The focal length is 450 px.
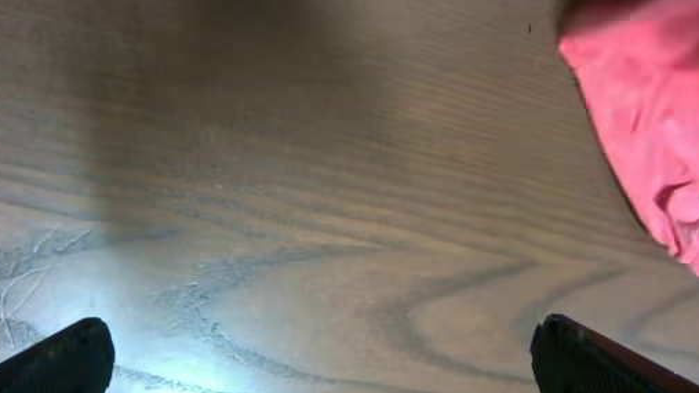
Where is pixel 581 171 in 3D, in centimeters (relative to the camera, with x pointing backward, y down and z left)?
(-30.4, -1.7, -15.3)

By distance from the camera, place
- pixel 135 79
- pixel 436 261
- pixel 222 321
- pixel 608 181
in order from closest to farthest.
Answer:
pixel 135 79 → pixel 222 321 → pixel 436 261 → pixel 608 181

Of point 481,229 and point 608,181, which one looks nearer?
point 481,229

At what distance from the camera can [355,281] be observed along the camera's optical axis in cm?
24.2

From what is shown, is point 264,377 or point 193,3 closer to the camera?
point 193,3

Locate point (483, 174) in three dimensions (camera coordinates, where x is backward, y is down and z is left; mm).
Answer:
(-272, -13, -79)

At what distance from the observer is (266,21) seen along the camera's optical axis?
214 millimetres

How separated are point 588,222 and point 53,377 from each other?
315mm

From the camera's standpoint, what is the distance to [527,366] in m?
0.294

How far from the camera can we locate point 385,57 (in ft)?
0.791

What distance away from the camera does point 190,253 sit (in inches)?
8.15

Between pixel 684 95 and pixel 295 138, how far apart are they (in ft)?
0.907

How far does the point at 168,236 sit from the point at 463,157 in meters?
0.168

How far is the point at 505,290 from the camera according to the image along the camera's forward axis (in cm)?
28.4

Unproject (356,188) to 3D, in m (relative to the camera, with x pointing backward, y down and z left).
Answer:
(-0.239, -0.005, -0.003)

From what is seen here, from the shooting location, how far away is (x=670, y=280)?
1.136 feet

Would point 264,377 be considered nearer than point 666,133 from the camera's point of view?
Yes

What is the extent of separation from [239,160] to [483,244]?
0.154 meters

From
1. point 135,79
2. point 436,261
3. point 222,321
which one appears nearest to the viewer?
point 135,79

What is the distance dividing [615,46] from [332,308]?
24.8 centimetres

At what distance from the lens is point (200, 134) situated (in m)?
0.205

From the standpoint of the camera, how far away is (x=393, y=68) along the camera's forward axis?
9.59 inches

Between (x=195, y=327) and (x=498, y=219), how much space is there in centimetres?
18.3
